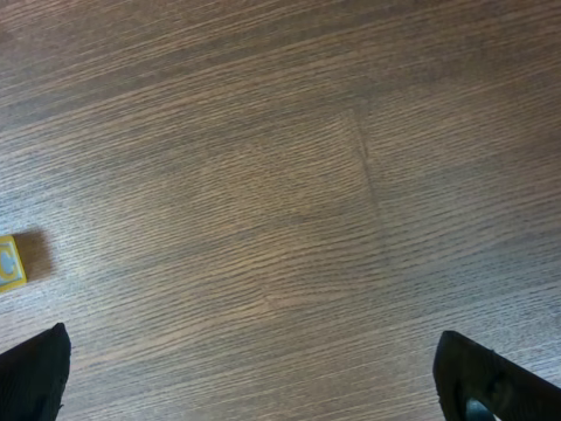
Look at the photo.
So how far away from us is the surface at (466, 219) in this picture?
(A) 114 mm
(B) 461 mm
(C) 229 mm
C
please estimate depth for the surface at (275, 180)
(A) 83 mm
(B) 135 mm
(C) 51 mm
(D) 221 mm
D
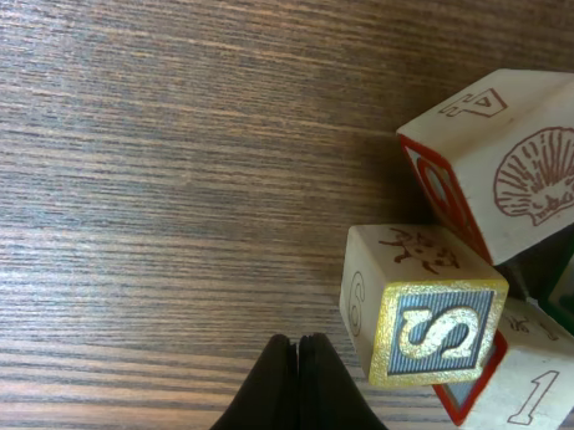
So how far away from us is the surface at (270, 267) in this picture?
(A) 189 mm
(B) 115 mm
B
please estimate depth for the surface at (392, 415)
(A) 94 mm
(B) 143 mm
B
